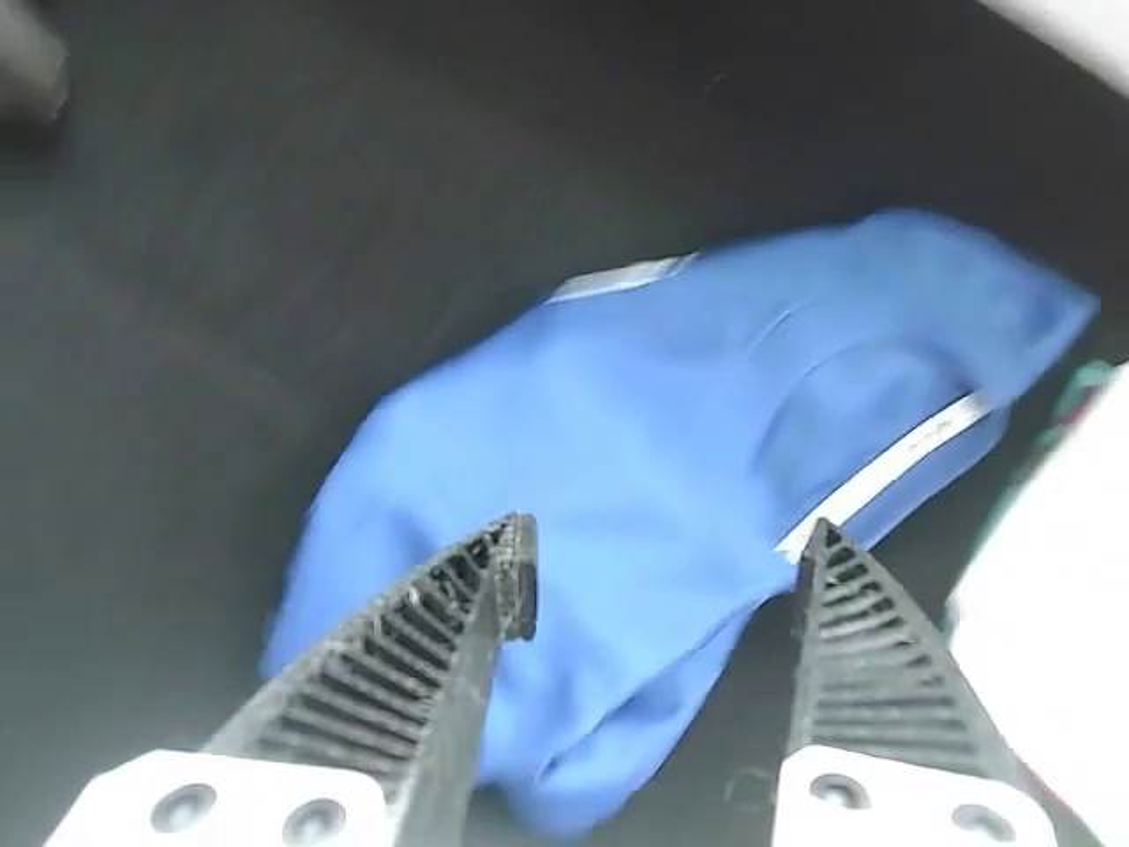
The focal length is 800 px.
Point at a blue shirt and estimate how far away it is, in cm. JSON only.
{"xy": [706, 426], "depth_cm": 30.2}
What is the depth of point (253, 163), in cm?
34.3
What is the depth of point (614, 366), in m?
0.300
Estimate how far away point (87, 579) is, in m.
0.317
